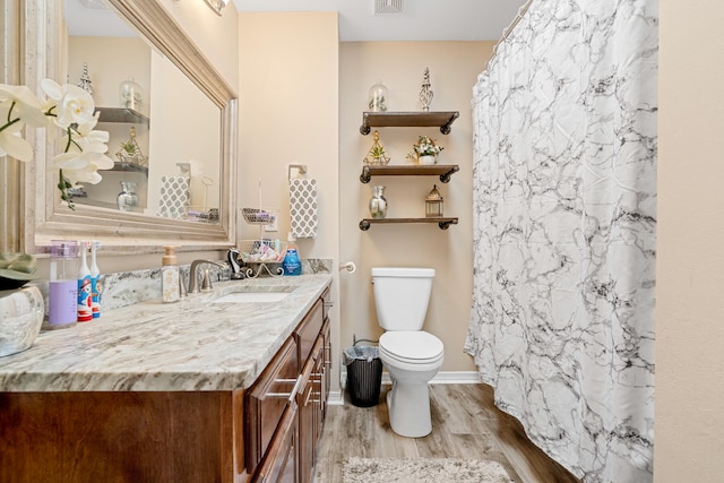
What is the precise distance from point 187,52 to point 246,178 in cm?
79

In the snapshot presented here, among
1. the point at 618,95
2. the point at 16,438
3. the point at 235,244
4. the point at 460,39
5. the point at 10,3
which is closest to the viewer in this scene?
the point at 16,438

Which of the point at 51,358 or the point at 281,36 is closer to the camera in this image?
the point at 51,358

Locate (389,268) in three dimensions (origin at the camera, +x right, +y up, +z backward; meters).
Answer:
(0.20, -0.19, -2.19)

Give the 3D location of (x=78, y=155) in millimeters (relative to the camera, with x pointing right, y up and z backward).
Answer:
(-545, 165, -598)

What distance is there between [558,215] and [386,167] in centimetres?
115

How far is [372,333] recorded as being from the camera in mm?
2342

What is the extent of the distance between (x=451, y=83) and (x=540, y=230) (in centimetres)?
153

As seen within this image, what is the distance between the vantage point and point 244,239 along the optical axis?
6.77ft

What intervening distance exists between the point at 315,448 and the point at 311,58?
2.21m

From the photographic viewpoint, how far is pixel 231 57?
6.32ft

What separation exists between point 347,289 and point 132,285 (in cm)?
147

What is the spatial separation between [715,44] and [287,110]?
1.93 metres

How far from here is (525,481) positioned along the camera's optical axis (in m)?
1.39

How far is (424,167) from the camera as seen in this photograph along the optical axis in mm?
2168

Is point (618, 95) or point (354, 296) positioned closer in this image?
point (618, 95)

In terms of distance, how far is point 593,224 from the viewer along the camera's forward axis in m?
1.06

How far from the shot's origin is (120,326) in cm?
77

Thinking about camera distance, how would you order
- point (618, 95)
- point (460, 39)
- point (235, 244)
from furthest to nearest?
1. point (460, 39)
2. point (235, 244)
3. point (618, 95)

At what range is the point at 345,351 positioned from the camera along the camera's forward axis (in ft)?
7.02

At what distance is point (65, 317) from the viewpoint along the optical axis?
741 millimetres

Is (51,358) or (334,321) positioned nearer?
(51,358)

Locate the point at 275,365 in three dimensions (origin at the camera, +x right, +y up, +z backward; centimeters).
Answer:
(-20, -28, -70)
